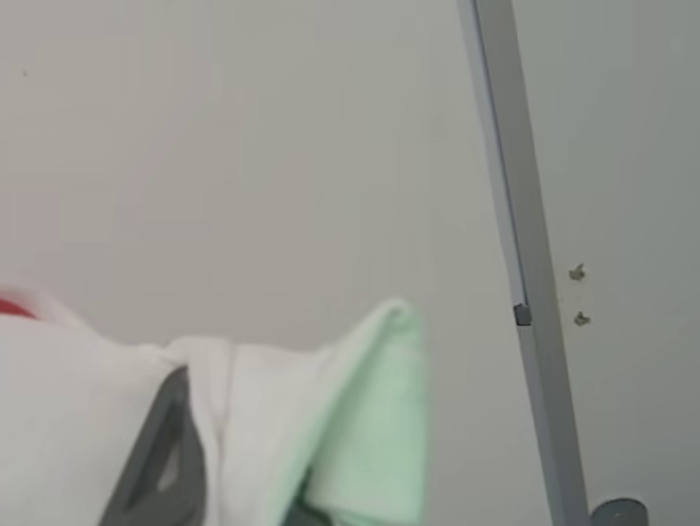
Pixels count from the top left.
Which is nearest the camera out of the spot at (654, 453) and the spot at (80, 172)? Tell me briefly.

The spot at (80, 172) is nearer the lens.

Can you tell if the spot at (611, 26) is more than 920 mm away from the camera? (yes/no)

no

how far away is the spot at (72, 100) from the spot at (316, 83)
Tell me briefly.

Somewhere around 142 mm.

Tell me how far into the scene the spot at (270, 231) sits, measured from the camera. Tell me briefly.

I'd say 471 mm.

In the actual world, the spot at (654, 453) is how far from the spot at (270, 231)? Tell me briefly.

That's roughly 327 mm.

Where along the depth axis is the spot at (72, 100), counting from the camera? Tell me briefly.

The depth is 431 mm.

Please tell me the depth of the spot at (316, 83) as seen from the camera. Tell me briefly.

Its depth is about 456 mm.

